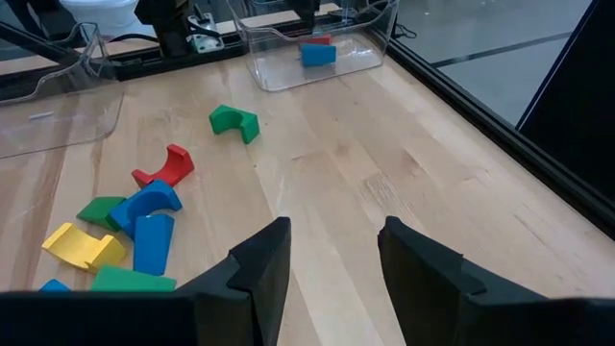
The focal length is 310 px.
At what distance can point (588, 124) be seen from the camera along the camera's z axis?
47.78 inches

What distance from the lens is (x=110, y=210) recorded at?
1.022ft

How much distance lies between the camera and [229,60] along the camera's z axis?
23.24 inches

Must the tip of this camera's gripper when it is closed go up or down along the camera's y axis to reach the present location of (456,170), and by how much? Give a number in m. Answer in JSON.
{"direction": "up", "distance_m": 0.023}

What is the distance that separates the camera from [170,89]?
0.525 meters

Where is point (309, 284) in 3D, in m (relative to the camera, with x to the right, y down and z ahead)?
(0.000, 0.099, 0.282)

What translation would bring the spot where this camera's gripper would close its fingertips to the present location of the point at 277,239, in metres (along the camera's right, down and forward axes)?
(-0.019, -0.001, -0.026)

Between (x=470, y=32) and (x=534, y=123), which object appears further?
(x=470, y=32)

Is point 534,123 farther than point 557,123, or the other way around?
point 534,123

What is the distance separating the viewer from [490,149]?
1.287 ft

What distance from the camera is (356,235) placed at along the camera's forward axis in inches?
12.40

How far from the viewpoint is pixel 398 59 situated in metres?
0.550

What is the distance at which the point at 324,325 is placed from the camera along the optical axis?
0.257 meters

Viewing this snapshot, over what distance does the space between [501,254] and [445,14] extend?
10.179 feet

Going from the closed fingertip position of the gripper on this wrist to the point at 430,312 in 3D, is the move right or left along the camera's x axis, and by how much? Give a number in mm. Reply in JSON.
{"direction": "right", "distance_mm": 17}

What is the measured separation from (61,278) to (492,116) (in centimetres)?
52.0

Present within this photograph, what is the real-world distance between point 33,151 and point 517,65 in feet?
8.567

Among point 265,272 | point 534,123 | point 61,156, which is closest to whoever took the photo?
point 265,272

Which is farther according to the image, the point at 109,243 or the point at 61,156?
the point at 61,156

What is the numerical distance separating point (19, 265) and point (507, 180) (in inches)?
20.65

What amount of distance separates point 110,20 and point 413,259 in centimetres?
202.3

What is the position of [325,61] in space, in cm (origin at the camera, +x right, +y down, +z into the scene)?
(2.5, -18.0, 50.0)

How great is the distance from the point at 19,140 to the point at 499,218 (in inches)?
24.76

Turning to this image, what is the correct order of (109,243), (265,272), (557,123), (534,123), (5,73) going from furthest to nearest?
1. (534,123)
2. (557,123)
3. (5,73)
4. (109,243)
5. (265,272)

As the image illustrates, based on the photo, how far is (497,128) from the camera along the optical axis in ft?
1.284

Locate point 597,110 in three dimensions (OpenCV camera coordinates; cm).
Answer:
(109.1, -24.3, 117.3)

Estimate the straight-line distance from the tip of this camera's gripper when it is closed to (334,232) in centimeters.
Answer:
21.4
